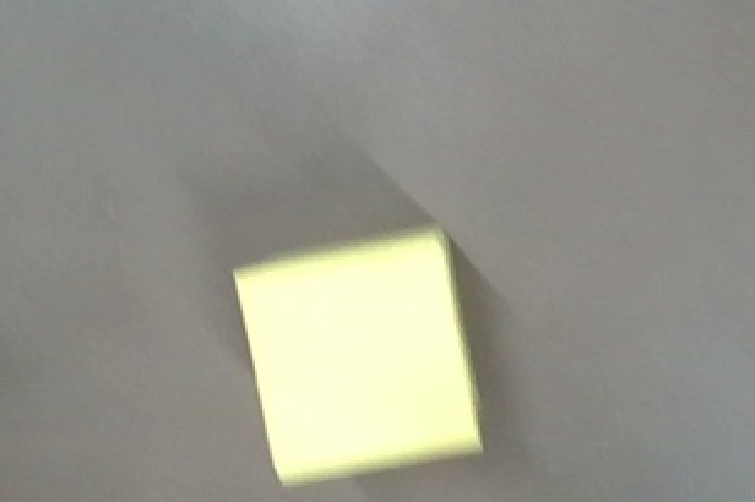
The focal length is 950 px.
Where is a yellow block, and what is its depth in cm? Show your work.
Position in the image: (354, 324)
Edges: (339, 247), (379, 469)
Size in the image = √((379 − 339)² + (469 − 247)²) = 226 px
Real size ≈ 6.5 cm
Depth = focal length × real size / size in the image = 950 × 6.5 / 226 = 27.3 cm
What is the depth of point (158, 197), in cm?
33.7
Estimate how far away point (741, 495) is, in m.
0.332
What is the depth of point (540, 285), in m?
0.331
